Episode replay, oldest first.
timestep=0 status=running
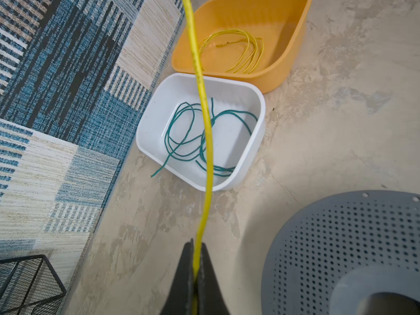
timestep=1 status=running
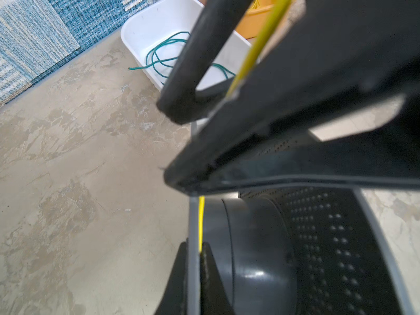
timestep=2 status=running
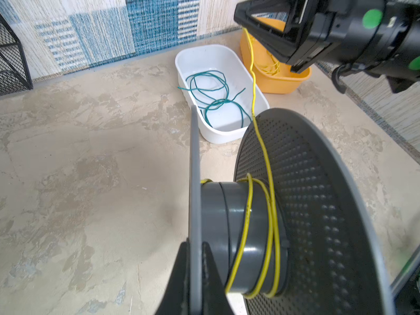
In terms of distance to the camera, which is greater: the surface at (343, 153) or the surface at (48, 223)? The surface at (343, 153).
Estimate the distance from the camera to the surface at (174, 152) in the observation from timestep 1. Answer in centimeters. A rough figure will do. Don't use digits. Thirty centimetres.
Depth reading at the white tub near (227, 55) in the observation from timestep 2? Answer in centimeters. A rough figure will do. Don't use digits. Forty-seven centimetres.
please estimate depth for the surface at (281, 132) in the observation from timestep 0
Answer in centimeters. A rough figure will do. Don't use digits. Twenty-nine centimetres.
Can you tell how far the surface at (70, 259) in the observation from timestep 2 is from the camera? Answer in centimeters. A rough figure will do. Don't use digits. Twenty-seven centimetres.
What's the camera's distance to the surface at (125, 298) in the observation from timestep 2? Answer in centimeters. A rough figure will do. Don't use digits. Twenty-seven centimetres.
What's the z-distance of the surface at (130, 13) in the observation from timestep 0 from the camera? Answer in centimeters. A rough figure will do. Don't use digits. Forty-two centimetres.
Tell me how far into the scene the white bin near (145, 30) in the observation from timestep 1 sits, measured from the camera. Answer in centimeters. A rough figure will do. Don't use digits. Thirty-four centimetres.
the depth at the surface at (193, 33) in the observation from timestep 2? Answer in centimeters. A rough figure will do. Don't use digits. Fifty-six centimetres.
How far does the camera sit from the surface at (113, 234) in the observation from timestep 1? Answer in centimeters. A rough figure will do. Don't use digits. Twenty-five centimetres.
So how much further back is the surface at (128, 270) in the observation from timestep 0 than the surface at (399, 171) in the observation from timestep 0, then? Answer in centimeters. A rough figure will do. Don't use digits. Fourteen centimetres.
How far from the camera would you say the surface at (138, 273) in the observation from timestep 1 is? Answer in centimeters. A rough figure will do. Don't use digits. Twenty-four centimetres.
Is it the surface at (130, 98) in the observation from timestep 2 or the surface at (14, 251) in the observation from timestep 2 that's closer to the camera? The surface at (14, 251) in the observation from timestep 2.
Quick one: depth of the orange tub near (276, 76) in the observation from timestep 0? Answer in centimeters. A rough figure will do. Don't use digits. Twenty-seven centimetres.
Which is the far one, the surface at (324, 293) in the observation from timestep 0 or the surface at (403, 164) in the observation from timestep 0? The surface at (403, 164) in the observation from timestep 0.
